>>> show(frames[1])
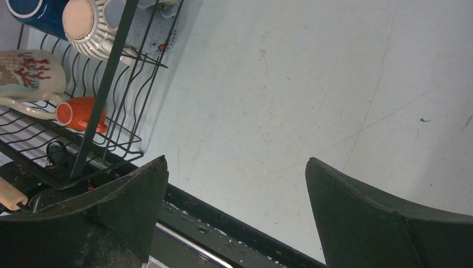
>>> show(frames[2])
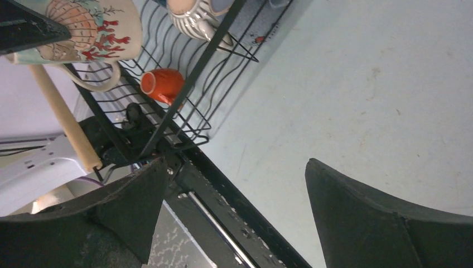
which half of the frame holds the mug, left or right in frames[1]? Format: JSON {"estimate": "left"}
